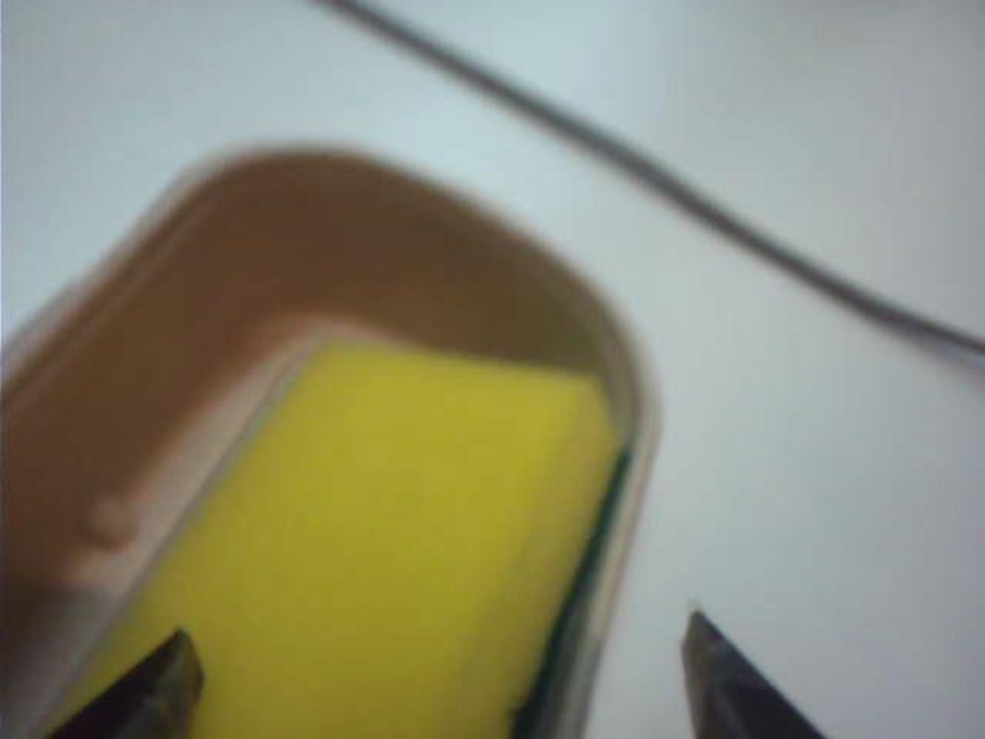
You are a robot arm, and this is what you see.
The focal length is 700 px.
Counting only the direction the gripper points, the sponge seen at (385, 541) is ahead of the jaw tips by 0.9 inches.
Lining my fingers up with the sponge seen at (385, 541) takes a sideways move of 0.4 inches to the left.
